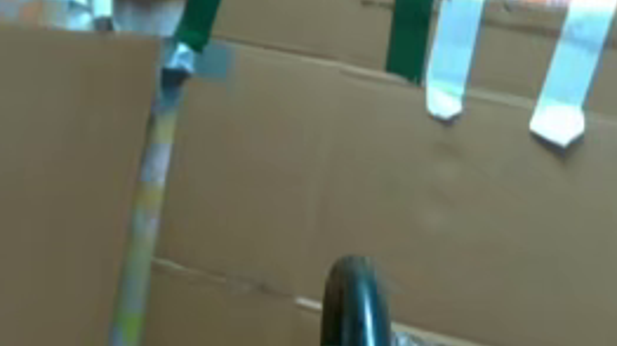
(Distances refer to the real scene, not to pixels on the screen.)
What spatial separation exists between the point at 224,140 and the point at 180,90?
86 millimetres

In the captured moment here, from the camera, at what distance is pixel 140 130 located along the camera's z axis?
94.9 centimetres

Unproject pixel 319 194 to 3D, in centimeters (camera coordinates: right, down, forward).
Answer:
(1.5, 2.5, 97.9)

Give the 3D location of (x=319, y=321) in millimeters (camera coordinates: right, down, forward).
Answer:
(16, 188, 1000)

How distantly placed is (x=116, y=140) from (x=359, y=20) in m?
0.322

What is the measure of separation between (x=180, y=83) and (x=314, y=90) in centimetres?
17.4

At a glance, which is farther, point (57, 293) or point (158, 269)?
point (158, 269)

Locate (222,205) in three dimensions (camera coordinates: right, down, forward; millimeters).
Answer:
(-109, 41, 1014)

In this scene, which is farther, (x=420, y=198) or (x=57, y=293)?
(x=420, y=198)

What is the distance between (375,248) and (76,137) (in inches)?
14.90

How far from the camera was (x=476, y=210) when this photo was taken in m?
0.922

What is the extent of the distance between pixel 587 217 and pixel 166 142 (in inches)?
20.99

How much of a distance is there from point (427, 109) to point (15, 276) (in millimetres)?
490

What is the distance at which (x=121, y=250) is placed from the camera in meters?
0.985

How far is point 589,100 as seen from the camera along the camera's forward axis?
2.849 feet

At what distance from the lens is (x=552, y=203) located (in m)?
0.893

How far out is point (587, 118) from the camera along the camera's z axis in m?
0.871

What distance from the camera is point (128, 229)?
0.984 metres

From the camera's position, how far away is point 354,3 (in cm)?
93.6

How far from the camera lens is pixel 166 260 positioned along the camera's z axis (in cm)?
104.7

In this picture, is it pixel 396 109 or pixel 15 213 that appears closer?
pixel 15 213

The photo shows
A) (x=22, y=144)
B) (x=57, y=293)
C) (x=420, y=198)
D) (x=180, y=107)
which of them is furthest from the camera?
(x=180, y=107)

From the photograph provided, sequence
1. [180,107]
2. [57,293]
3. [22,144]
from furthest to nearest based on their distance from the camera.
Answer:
[180,107], [57,293], [22,144]
